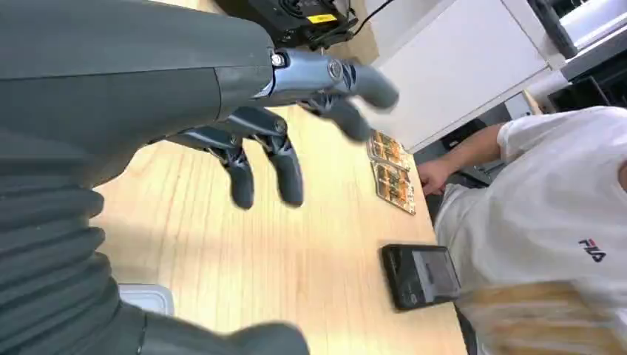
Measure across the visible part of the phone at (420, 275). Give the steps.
Real size ≈ 7.8 cm
Opposite edges: (413, 244), (428, 306)
Size in pixels = √((428 - 413)² + (306 - 244)²) = 64 px
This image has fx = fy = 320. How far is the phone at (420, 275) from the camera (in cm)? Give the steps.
Distance = focal length × real size / size in pixels = 320 × 7.8 / 64 = 39.0 cm
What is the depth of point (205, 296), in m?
0.236
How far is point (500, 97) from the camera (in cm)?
44.9
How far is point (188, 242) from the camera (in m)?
0.245
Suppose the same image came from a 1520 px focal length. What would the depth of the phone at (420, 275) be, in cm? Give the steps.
Distance = focal length × real size / size in pixels = 1520 × 7.8 / 64 = 185.2 cm
